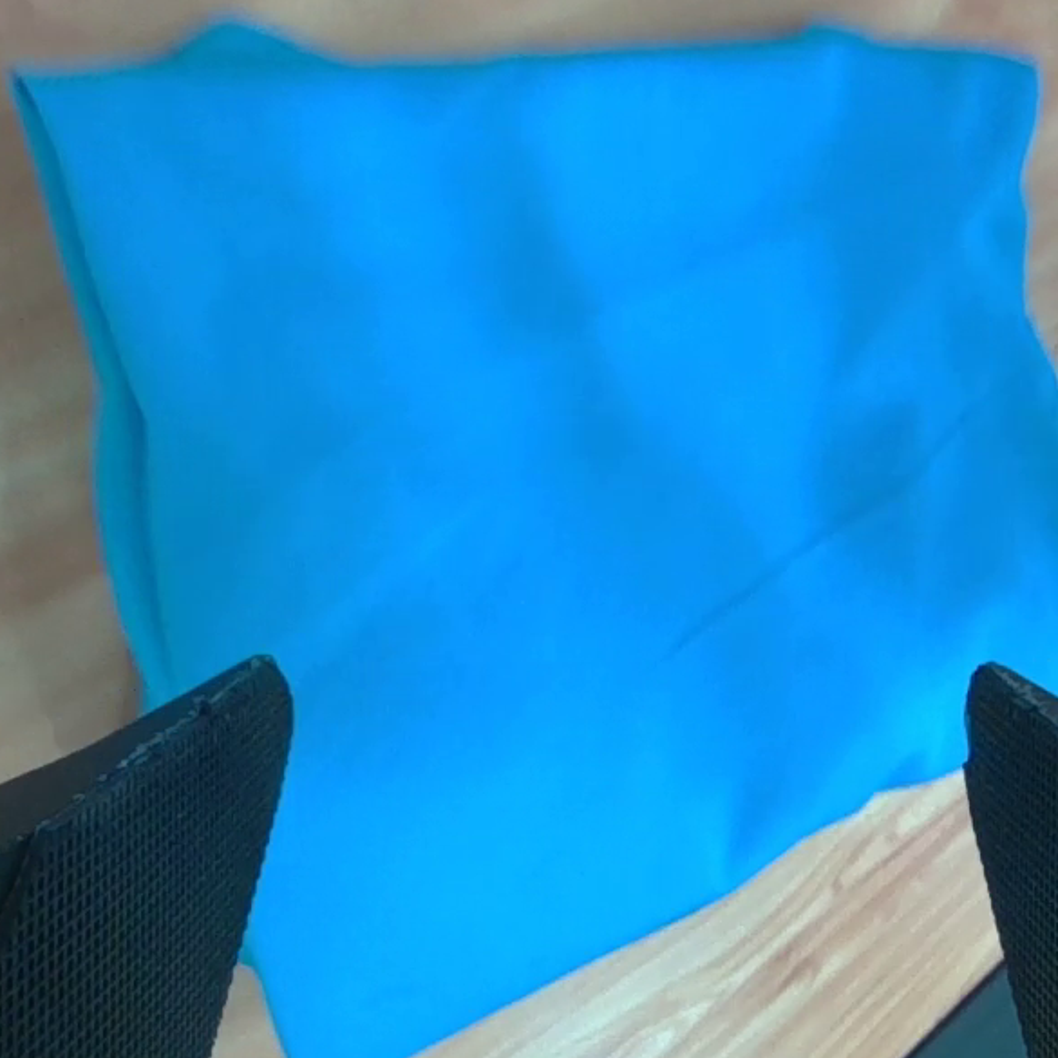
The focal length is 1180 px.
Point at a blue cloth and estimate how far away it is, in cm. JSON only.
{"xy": [585, 429], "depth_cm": 25.4}
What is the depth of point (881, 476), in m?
0.301
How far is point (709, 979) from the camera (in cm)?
32.6
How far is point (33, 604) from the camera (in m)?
0.220
